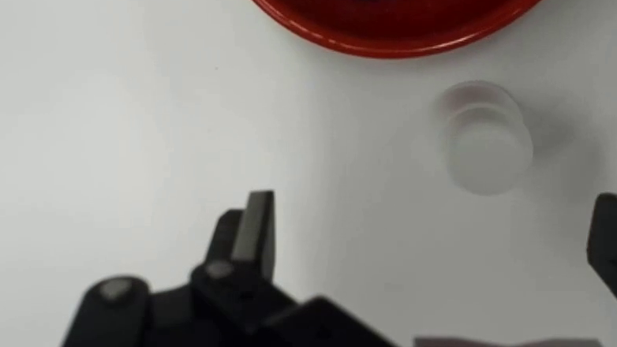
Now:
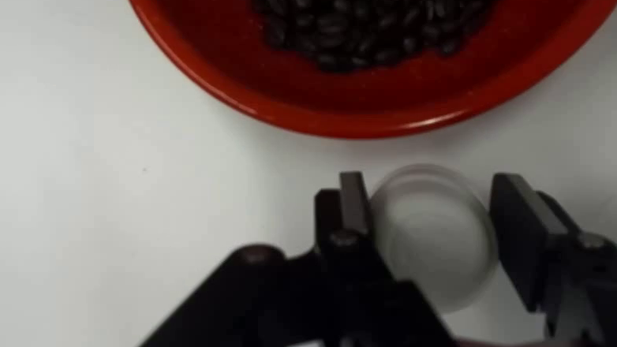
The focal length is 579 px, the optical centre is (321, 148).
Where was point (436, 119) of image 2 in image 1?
[441, 45]
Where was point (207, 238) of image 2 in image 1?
[265, 121]
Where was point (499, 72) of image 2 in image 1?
[487, 12]
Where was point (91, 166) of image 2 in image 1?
[174, 65]
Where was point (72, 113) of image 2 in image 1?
[156, 23]
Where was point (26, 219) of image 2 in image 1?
[125, 105]
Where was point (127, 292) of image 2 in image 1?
[206, 159]
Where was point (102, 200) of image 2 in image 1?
[184, 91]
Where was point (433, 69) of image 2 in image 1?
out of view
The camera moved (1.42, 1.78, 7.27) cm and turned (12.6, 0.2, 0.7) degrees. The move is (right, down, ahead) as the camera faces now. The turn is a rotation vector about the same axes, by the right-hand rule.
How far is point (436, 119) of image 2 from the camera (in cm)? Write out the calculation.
In image 1: (441, 45)
Lens distortion: small
Corrected for the turn = (441, 45) rotated by (-12.6, -0.2, -0.7) degrees = (437, 172)
Parallax in y = 172 - 119 = 53 px
Pixels from centre = 172 - 148 = 24 px
Depth = (focal length * move down - pixels from centre * move ahead) / parallax = (579 * 1.78 - 24 * 7.27) / 53 = (1030.62 - 174.48) / 53 = 856.14 / 53 = 16.2 cm
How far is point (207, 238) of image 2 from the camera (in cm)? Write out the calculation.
In image 1: (265, 121)
Lens distortion: small
Corrected for the turn = (265, 121) rotated by (-12.6, -0.2, -0.7) degrees = (263, 250)
Parallax in x = 263 - 207 = 56 px
Pixels from centre = 263 - 321 = -58 px
Depth = (focal length * move right - pixels from centre * move ahead) / parallax = (579 * 1.42 - (-58) * 7.27) / 56 = (822.18 - (-421.66)) / 56 = 1243.84 / 56 = 22.2 cm
